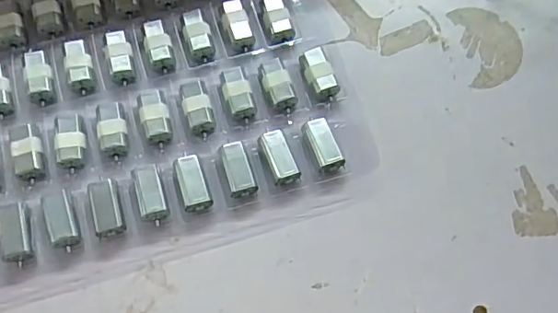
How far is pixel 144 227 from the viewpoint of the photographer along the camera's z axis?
0.886 feet

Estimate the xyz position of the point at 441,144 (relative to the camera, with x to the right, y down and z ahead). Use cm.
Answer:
(9.1, -0.7, 28.8)

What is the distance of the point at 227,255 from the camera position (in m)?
0.267

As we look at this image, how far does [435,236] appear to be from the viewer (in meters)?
0.270

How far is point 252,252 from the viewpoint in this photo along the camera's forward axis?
26.8 centimetres

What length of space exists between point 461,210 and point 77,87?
0.731 feet

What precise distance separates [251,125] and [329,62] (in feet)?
0.191

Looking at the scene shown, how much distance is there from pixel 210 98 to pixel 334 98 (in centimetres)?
7.0

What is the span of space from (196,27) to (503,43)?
18.3cm

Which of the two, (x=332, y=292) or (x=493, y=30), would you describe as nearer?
(x=332, y=292)

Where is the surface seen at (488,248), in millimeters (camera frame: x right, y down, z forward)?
(108, 47, 267)

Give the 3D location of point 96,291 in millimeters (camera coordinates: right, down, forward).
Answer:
(-93, 68, 261)

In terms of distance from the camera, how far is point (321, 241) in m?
0.269

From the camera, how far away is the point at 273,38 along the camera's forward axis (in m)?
0.303

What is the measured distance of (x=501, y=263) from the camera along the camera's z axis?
26.4 centimetres

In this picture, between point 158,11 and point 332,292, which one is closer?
point 332,292

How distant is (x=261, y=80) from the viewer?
29.1 centimetres

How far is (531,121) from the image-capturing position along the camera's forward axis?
288 millimetres

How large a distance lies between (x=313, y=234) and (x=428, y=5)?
16.2cm

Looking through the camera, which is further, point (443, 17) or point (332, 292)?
point (443, 17)

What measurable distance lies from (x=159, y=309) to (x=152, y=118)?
101 millimetres
